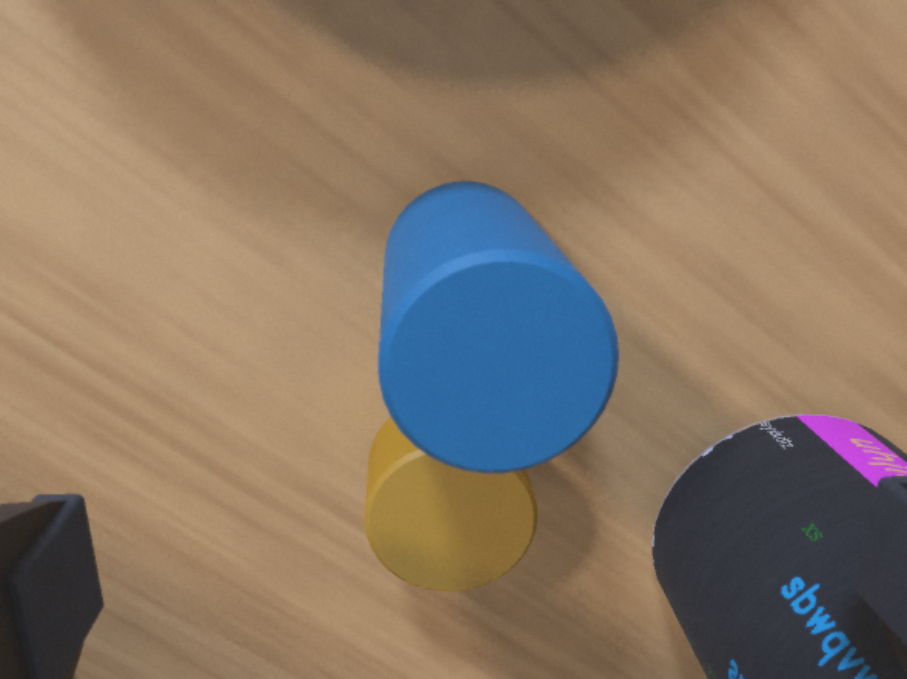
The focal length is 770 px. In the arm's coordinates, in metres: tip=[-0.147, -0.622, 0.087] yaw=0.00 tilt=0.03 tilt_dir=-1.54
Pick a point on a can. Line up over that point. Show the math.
Can: at (781, 559)
Where the gripper would land: (446, 344)
Error right in the image ≈ 0.061 m
Error up in the image ≈ -0.028 m
Image right, in the arm's axes = (cos(yaw), sin(yaw)) = (cos(0.00), sin(0.00)) = (1.000, 0.000)
Image up, in the arm's axes = (-sin(yaw), cos(yaw)) = (0.000, 1.000)
Move = error right · image right + error up · image up = 0.061 · (1.000, 0.000) + (-0.028) · (0.000, 1.000) = (0.061, -0.028) m
New position = tip + move = (-0.147, -0.622) + (0.061, -0.028) = (-0.086, -0.650) m
Length of the move = √(0.061² + (-0.028)²) = 0.067 m
Already lined up (within 0.02 m)? 0.067 ≥ 0.02, so no
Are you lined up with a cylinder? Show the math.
Cylinder: at (488, 334)
Where the gripper would land: (446, 344)
Error right in the image ≈ 0.002 m
Error up in the image ≈ 0.025 m
Image right, in the arm's axes = (cos(yaw), sin(yaw)) = (cos(0.00), sin(0.00)) = (1.000, 0.000)
Image up, in the arm's axes = (-sin(yaw), cos(yaw)) = (0.000, 1.000)
Move = error right · image right + error up · image up = 0.002 · (1.000, 0.000) + 0.025 · (0.000, 1.000) = (0.002, 0.025) m
New position = tip + move = (-0.147, -0.622) + (0.002, 0.025) = (-0.145, -0.597) m
Length of the move = √(0.002² + 0.025²) = 0.025 m
Lined up (within 0.02 m)? 0.025 ≥ 0.02, so no
